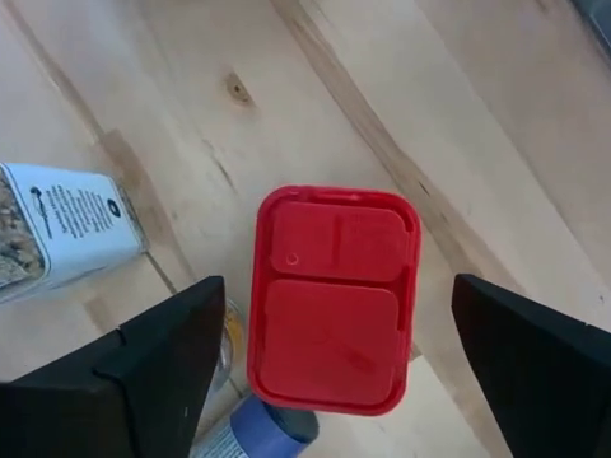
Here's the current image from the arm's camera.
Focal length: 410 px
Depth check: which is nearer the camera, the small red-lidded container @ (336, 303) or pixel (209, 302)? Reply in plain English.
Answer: Comparing the small red-lidded container @ (336, 303) with pixel (209, 302), the nearer to the camera is pixel (209, 302).
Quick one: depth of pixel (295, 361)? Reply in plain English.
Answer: Seen from the camera, pixel (295, 361) lies at a depth of 0.121 meters.
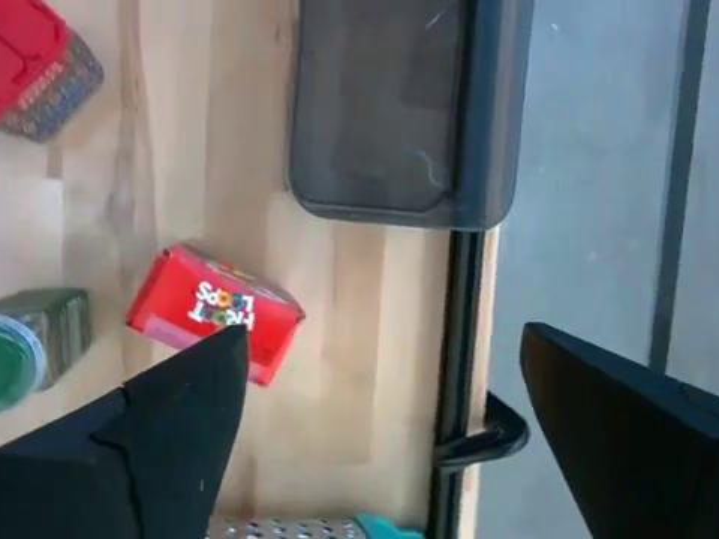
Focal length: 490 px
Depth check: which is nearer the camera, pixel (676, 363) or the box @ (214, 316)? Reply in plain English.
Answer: Comparing pixel (676, 363) with the box @ (214, 316), the nearer to the camera is the box @ (214, 316).
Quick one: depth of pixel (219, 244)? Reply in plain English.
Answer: Seen from the camera, pixel (219, 244) lies at a depth of 0.338 meters.
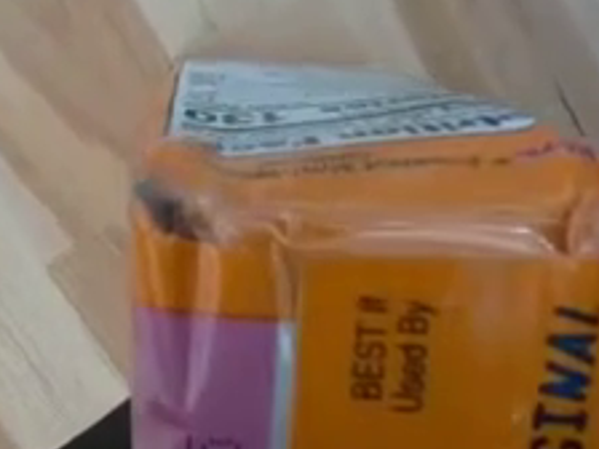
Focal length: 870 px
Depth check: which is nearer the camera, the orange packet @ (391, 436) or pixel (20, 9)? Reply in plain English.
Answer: Comparing the orange packet @ (391, 436) with pixel (20, 9), the nearer to the camera is the orange packet @ (391, 436).
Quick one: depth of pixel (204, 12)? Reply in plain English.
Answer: Seen from the camera, pixel (204, 12) lies at a depth of 0.170 meters.
